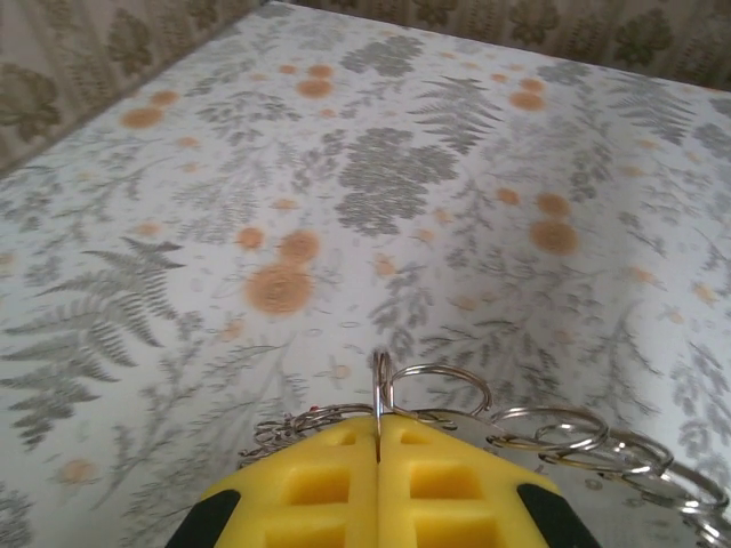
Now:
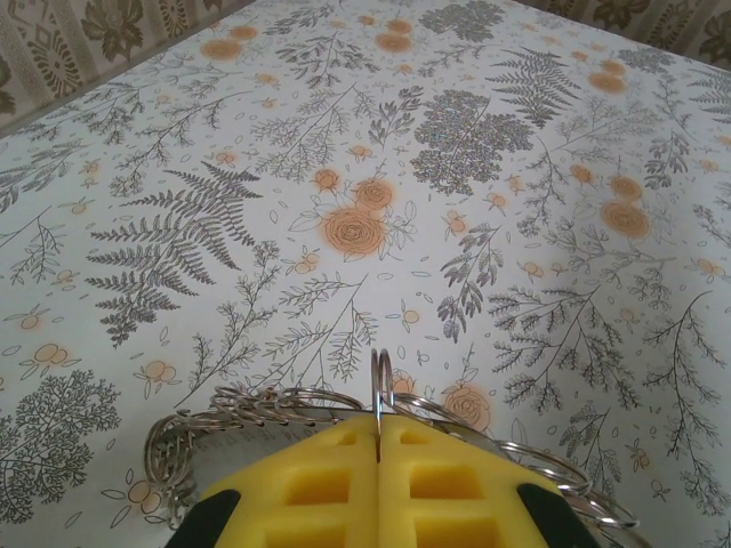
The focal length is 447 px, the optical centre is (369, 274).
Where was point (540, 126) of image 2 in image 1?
[464, 153]
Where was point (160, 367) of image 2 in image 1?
[79, 466]
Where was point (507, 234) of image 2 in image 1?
[436, 270]
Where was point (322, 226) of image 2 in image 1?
[247, 288]
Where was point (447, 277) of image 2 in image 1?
[376, 325]
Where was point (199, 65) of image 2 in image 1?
[118, 137]
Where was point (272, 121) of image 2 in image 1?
[193, 185]
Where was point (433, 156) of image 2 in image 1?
[358, 199]
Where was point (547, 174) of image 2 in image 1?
[474, 201]
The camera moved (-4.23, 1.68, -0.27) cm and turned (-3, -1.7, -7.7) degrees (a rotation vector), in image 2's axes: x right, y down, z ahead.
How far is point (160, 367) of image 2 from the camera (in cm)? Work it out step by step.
In image 1: (79, 466)
Lens distortion: small
Corrected for the turn = (79, 466) rotated by (3, 1.7, 7.7) degrees = (82, 398)
Shift in x = 82 - 160 = -78 px
Pixels from centre = 82 - 369 = -287 px
Depth = (focal length · move right - pixels from centre · move ahead) / shift = (447 · (-4.23) - (-287) · (-0.27)) / (-78) = (-1890.81 - 77.49) / (-78) = -1968.3 / (-78) = 25.2 cm
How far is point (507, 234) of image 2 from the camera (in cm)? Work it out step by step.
In image 1: (436, 270)
Lens distortion: small
Corrected for the turn = (436, 270) rotated by (3, 1.7, 7.7) degrees = (451, 257)
Shift in x = 451 - 507 = -56 px
Pixels from centre = 451 - 369 = 82 px
Depth = (focal length · move right - pixels from centre · move ahead) / shift = (447 · (-4.23) - 82 · (-0.27)) / (-56) = (-1890.81 - (-22.14)) / (-56) = -1868.67 / (-56) = 33.4 cm
